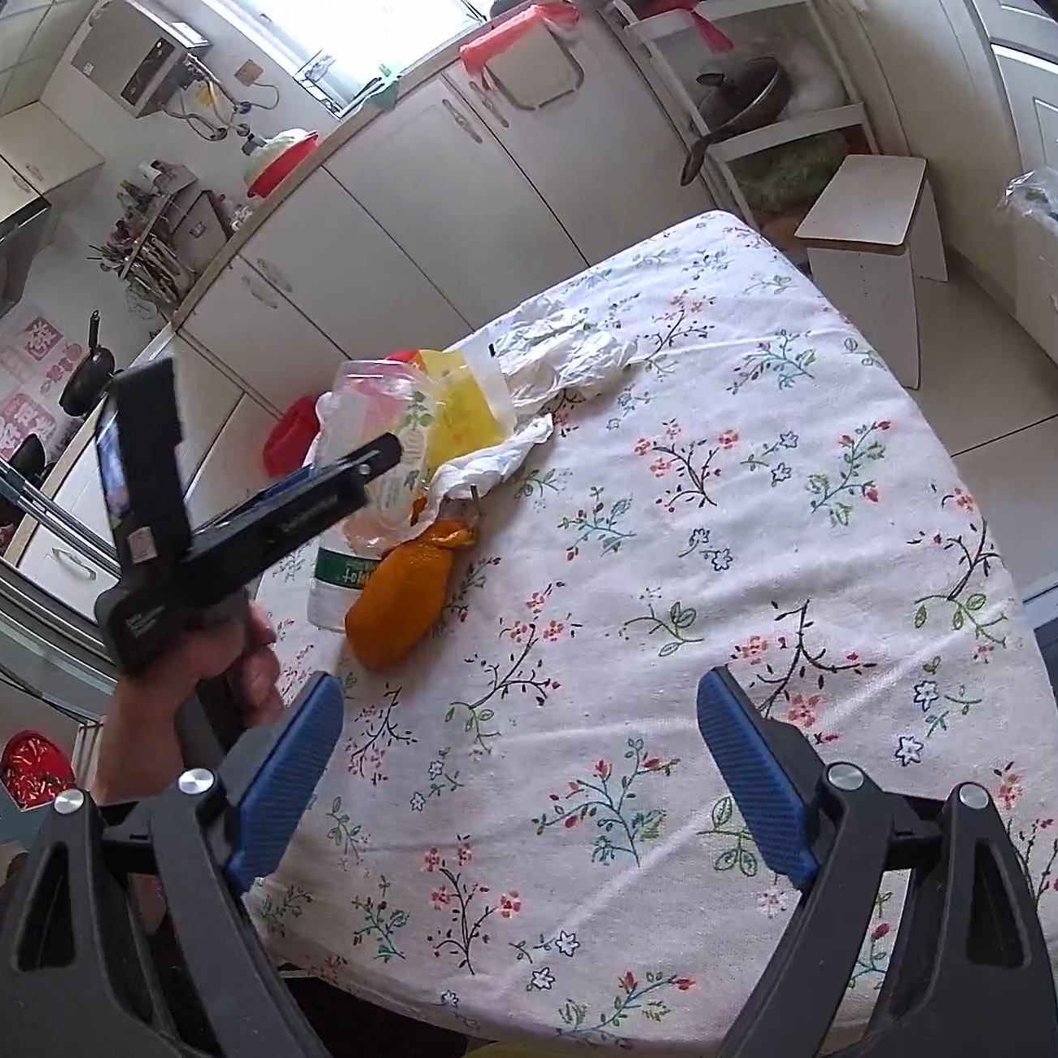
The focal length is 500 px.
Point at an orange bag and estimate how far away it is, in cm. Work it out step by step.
Position in the image: (407, 594)
Edge pixels: (377, 566), (441, 612)
Size in pixels = √((441 − 377)² + (612 − 566)²) = 79 px
True size ≈ 4.4 cm
Distance = focal length × true size ÷ size in pixels = 500 × 4.4 ÷ 79 = 27.8 cm
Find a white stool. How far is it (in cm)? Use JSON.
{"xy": [871, 220], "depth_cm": 45.0}
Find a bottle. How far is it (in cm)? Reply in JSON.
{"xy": [366, 423], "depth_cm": 26.9}
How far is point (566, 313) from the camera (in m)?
0.355
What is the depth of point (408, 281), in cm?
118.0
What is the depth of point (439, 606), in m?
0.267
